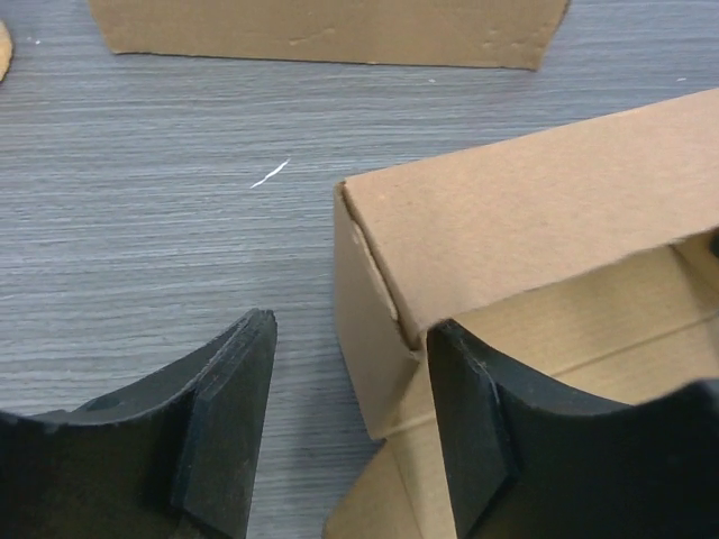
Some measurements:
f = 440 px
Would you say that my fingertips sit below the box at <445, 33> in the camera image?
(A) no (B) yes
B
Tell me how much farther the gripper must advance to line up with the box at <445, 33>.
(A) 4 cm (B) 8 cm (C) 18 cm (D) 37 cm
C
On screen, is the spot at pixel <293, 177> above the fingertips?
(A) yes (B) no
A
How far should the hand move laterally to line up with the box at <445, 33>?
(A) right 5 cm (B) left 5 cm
A
